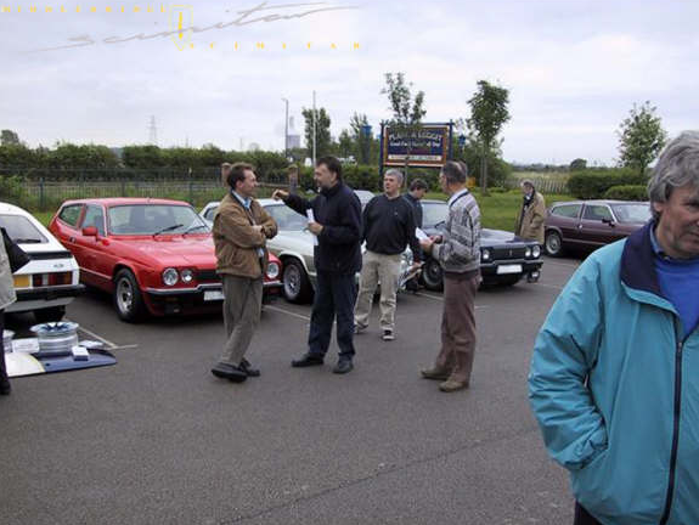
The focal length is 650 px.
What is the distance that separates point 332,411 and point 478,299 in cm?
579

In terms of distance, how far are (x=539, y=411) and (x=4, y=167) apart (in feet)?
116

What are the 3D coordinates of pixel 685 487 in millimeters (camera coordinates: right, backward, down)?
(947, -1815, 636)

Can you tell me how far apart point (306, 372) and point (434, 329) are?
248 centimetres

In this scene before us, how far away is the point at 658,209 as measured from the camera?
6.50 feet

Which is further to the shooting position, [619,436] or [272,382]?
[272,382]

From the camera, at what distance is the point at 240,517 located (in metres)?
3.49

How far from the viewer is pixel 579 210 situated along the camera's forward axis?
16.6m

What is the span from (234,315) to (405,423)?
1.96 metres

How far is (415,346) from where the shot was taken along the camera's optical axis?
7318mm

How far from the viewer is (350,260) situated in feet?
20.2

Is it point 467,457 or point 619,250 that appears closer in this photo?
point 619,250

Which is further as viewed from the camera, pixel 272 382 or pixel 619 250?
pixel 272 382

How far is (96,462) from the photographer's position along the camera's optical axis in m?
4.16

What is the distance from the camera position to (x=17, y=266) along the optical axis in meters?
5.58

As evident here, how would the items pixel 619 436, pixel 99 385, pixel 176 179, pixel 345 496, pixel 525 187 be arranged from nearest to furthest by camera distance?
pixel 619 436
pixel 345 496
pixel 99 385
pixel 525 187
pixel 176 179

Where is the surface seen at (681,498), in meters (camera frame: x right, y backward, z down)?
(0.94, -1.82, 0.67)

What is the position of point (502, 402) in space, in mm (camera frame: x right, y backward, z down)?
(1299, -5469, 1191)

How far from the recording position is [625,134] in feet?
106

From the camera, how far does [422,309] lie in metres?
9.54

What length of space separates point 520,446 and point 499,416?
0.61 metres

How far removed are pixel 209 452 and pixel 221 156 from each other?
38.7m

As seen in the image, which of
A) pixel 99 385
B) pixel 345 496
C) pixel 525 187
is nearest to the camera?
pixel 345 496
